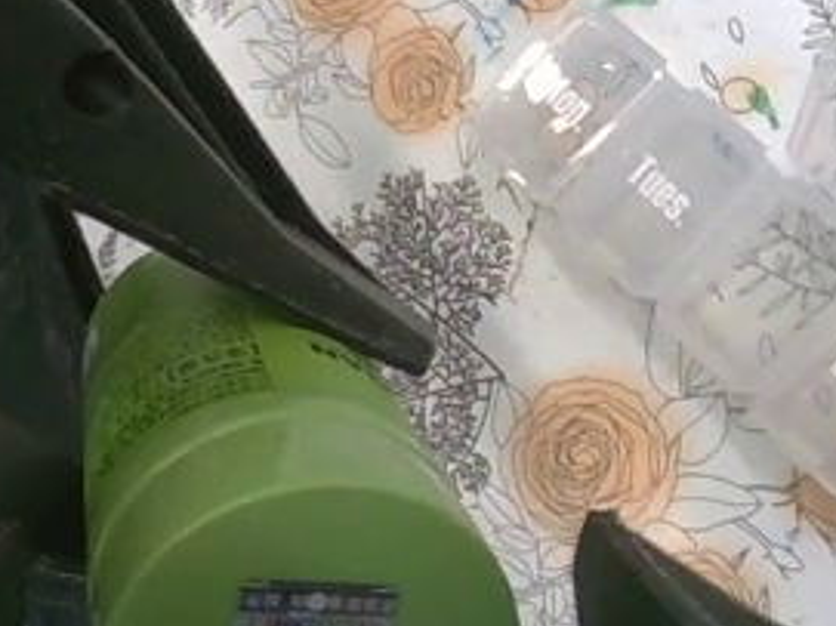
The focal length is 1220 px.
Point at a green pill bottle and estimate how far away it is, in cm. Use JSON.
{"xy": [300, 596], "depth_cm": 13.3}
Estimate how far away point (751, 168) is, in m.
0.245
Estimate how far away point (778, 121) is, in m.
0.262
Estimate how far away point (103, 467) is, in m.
0.160
